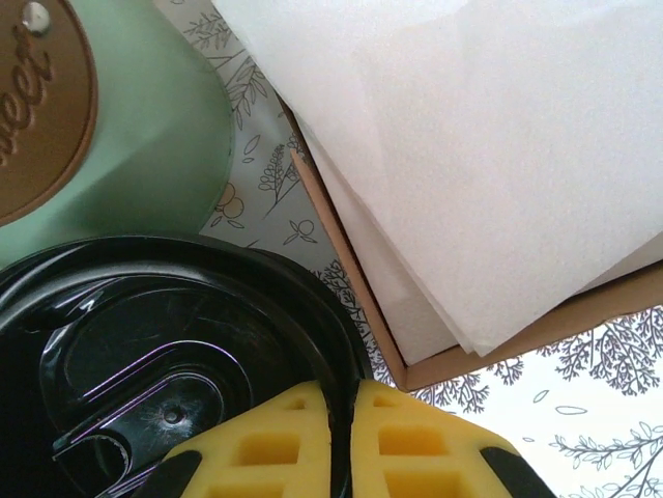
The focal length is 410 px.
Between the spot at pixel (182, 289) and the spot at pixel (503, 403), which is nearer the lens? Answer in a sentence.
Answer:
The nearer one is the spot at pixel (182, 289).
What's the distance to the spot at pixel (153, 61) from the camera position? Tell me briefly.
Answer:
About 111 mm from the camera.
How far does the camera sit from the spot at pixel (315, 55)? Answer in a sentence.
Answer:
Its depth is about 111 mm.
Is the spot at pixel (543, 116) at a shallower depth than the spot at pixel (556, 443)?
Answer:
Yes.
the depth at the spot at pixel (577, 439)? Tell me briefly.
Answer:
127 mm.
Distance of the spot at pixel (315, 55) relative to the spot at pixel (503, 403)? Tell me briefly.
Answer:
Estimated: 122 mm.
